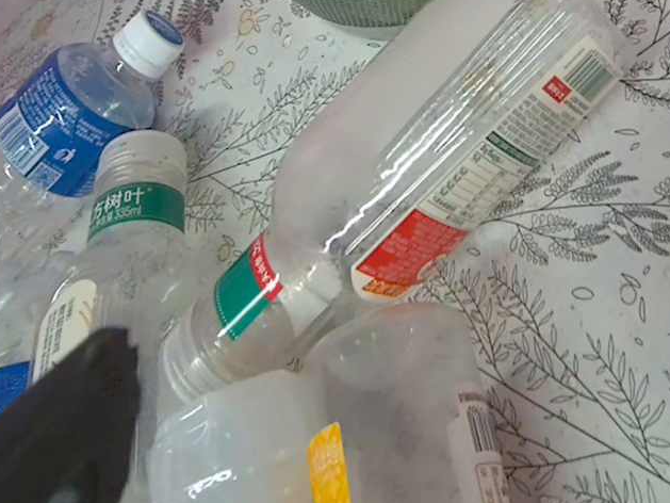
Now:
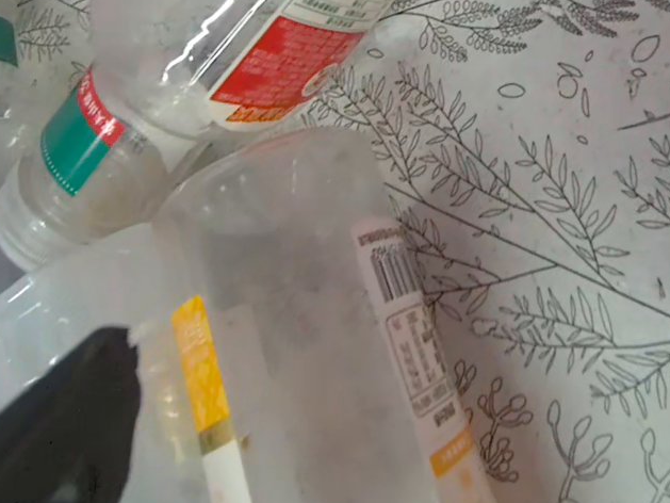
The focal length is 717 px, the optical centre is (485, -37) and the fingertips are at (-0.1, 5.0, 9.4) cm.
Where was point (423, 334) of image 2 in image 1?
[502, 488]
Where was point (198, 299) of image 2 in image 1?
[335, 426]
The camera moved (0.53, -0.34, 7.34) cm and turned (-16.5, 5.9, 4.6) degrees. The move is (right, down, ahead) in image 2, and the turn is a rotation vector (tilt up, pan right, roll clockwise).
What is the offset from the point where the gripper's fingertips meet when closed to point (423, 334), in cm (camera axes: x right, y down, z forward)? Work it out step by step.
Match in image 1: (502, 488)
Lens distortion: small, but non-square pixels can throw off triangulation
Estimated depth: about 17.2 cm
Right of the camera: about -1.5 cm
Down from the camera: about 8.3 cm
Offset = (right, down, depth) - fingertips = (-1.5, 8.3, 17.2) - (-0.1, 5.0, 9.4) = (-1.4, 3.3, 7.8) cm
If I closed now, would that point be between the fingertips? no
